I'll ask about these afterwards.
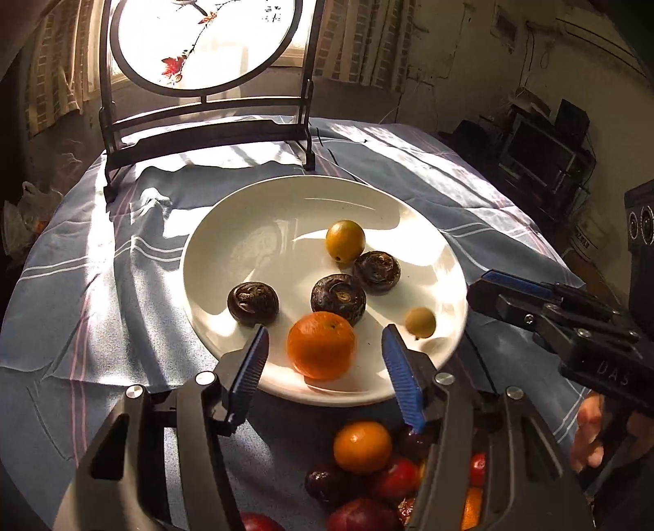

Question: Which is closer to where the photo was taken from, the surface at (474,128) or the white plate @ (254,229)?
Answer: The white plate @ (254,229)

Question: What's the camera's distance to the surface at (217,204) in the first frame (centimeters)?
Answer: Around 23.2 cm

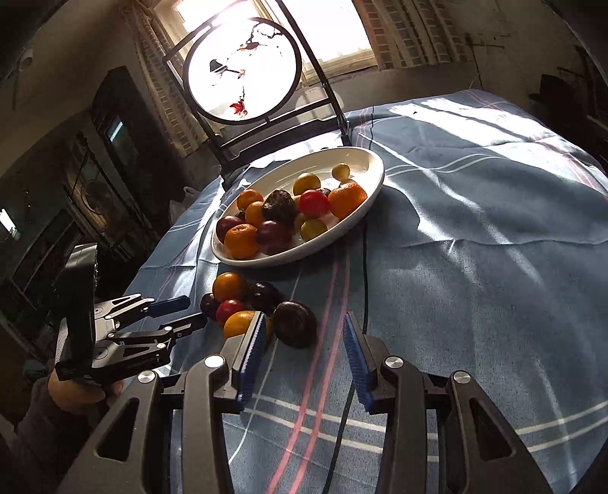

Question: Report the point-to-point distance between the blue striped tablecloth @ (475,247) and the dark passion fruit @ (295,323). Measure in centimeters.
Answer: Around 16.2 cm

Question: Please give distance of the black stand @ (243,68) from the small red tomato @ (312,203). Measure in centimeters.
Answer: Around 46.0 cm

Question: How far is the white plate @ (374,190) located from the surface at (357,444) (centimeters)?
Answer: Around 21.8 cm

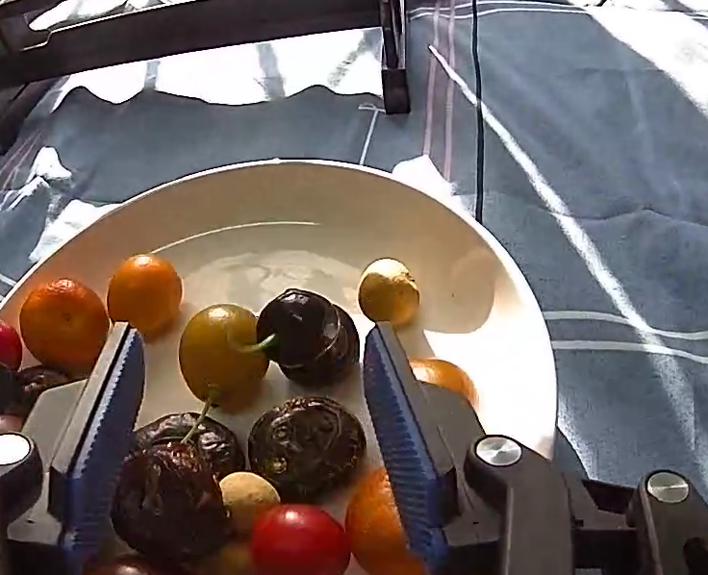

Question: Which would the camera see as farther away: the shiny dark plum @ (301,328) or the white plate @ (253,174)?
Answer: The white plate

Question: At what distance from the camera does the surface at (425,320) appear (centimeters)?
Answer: Around 25.4 cm

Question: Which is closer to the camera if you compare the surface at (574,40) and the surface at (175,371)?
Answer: The surface at (175,371)

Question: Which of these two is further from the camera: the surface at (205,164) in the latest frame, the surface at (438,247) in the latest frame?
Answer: The surface at (205,164) in the latest frame

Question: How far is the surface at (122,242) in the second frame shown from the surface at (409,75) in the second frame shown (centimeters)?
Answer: Around 321.4 cm

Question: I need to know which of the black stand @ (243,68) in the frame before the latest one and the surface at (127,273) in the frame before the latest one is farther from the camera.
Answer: The surface at (127,273) in the frame before the latest one

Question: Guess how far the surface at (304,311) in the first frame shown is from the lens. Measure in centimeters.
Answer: Around 20.1 cm

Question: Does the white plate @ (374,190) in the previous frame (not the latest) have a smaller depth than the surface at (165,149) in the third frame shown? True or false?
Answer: True

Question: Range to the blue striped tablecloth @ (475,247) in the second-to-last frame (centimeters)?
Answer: Around 16.0 cm

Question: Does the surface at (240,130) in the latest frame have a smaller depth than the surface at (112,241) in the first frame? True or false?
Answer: False

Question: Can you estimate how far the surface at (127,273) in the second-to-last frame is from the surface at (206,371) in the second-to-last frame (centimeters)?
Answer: Around 338.6 cm

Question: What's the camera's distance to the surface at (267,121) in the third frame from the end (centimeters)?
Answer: Around 37.5 cm

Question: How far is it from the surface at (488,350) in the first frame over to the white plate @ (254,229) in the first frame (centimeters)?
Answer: Around 26.7 cm

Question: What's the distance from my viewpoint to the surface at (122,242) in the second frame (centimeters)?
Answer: Around 226.7 cm

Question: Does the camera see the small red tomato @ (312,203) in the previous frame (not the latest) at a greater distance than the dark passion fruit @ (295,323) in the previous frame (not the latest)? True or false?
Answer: True

